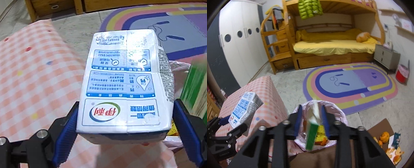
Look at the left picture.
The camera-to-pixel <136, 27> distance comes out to 1026 millimeters.
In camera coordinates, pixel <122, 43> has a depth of 141 millimeters.
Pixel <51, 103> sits 226 millimeters from the camera.
